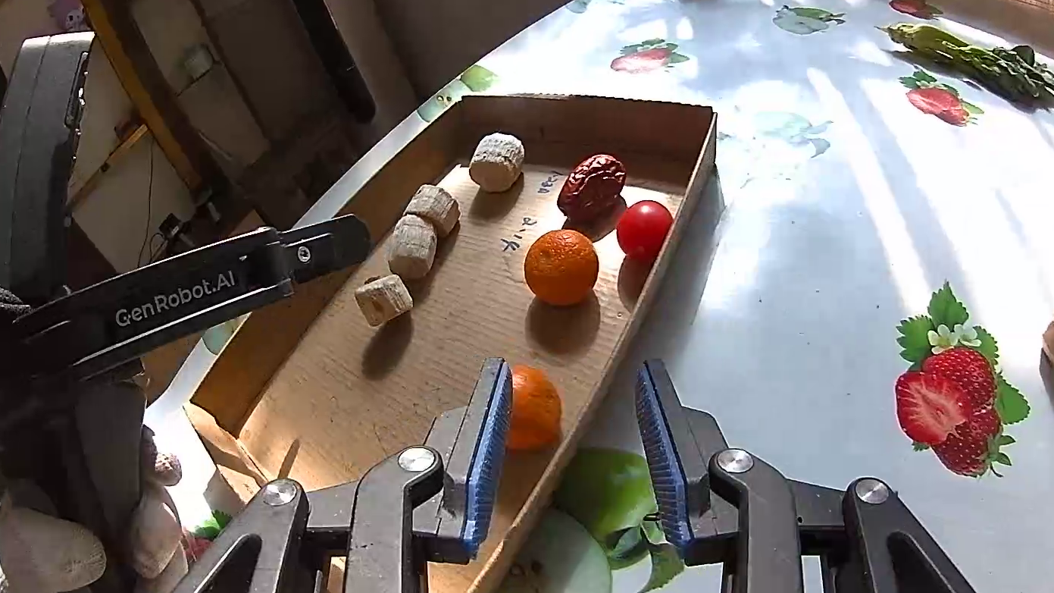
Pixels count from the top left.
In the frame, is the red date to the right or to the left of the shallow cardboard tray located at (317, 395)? right
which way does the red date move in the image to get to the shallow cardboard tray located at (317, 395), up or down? down
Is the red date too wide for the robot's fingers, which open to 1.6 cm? yes
